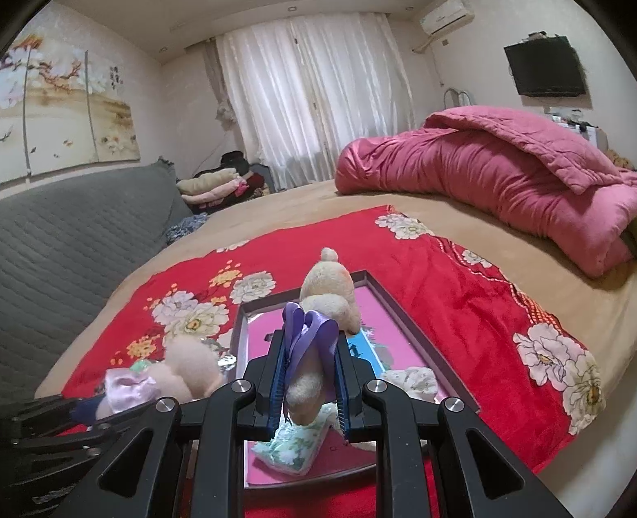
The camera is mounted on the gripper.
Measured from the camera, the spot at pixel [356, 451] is 17.3 centimeters away.
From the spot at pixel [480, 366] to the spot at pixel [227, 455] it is 26.9 centimeters.
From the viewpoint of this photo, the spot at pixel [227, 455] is 4.6 centimeters away.
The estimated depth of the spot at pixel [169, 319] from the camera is 48.4 centimeters.
